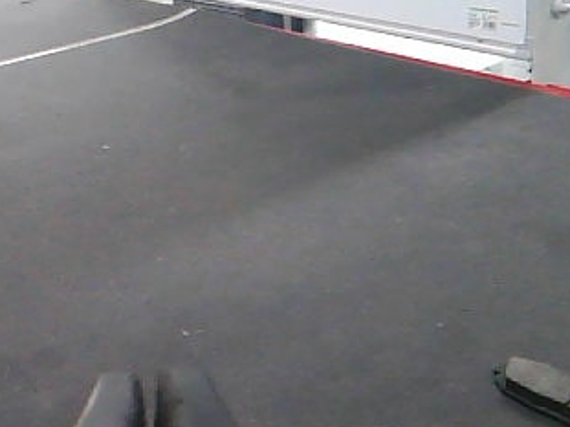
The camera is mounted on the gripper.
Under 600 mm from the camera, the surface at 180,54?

No

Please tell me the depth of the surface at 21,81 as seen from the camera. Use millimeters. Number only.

1302

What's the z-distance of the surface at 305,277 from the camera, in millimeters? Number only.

740

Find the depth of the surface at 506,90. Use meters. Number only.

1.136

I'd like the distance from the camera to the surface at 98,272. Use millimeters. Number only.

757

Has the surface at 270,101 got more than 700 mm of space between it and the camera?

Yes

